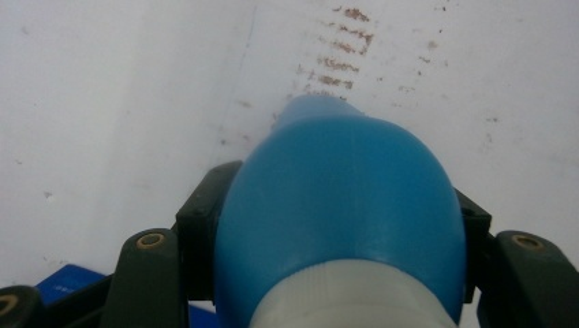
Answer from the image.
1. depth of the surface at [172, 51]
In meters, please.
0.207 m
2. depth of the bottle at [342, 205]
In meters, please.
0.065 m
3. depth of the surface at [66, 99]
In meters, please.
0.218 m
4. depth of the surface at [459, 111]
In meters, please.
0.210 m
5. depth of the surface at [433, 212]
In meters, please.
0.069 m
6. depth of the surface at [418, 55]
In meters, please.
0.202 m
